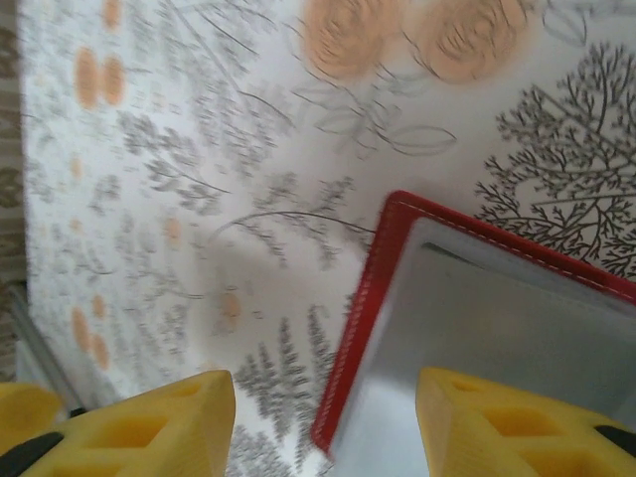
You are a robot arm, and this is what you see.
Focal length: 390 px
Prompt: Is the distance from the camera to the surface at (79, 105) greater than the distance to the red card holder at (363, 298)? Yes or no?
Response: Yes.

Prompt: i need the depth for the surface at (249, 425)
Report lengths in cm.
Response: Around 18.6 centimeters.

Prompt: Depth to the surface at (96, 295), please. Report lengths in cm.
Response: Around 29.3 centimeters.

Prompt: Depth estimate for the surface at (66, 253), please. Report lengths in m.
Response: Around 0.328 meters.

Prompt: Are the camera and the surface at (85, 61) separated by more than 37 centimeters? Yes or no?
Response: No.

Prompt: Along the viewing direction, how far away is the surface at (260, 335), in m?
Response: Around 0.172 meters.

